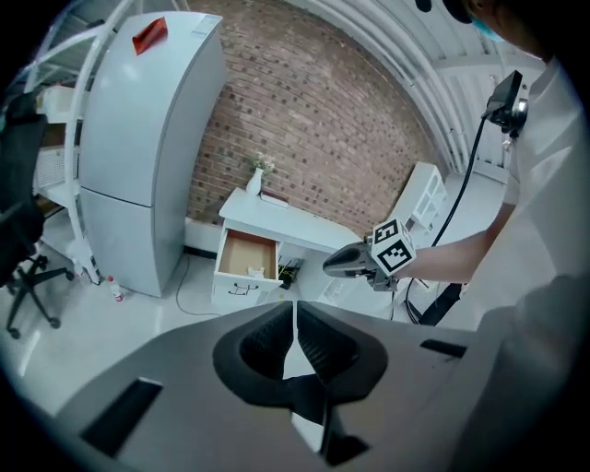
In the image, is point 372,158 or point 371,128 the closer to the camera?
point 371,128

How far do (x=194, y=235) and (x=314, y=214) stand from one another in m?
1.270

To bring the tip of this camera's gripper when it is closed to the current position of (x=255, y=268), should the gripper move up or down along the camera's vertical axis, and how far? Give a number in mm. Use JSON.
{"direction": "down", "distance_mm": 153}

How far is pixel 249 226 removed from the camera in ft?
2.239

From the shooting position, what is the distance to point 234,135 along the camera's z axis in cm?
93.3

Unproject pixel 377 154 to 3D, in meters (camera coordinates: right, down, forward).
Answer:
(0.927, -0.925, 1.362)

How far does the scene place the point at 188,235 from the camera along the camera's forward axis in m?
1.179

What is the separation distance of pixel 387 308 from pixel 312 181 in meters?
2.261

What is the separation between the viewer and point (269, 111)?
910mm

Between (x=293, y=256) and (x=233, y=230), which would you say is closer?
(x=233, y=230)

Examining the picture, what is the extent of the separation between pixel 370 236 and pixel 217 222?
1346mm

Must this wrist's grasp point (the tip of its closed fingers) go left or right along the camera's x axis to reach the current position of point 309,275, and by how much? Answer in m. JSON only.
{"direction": "right", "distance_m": 0.119}

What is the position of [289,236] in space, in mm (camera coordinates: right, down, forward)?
(-48, 14, 778)

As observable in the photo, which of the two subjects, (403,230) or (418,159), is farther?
(418,159)

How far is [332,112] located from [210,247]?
1789 millimetres

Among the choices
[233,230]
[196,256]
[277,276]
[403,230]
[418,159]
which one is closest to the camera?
[403,230]

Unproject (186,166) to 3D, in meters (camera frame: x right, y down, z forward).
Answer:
(-0.757, -0.462, 0.749)

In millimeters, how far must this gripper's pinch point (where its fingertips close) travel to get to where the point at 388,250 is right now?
187

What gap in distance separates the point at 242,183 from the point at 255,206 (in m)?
0.391

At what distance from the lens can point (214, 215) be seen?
1198 millimetres

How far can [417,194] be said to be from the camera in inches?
58.21

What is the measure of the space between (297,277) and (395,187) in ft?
5.945

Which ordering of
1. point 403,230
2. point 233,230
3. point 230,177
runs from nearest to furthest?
point 403,230 → point 233,230 → point 230,177

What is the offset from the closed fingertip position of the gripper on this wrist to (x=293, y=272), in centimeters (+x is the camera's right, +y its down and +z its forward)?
(-5.7, 42.3, 157.3)

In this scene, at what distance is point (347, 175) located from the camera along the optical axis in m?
1.395

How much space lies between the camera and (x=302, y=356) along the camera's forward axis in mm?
923

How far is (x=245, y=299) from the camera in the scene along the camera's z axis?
98.5 cm
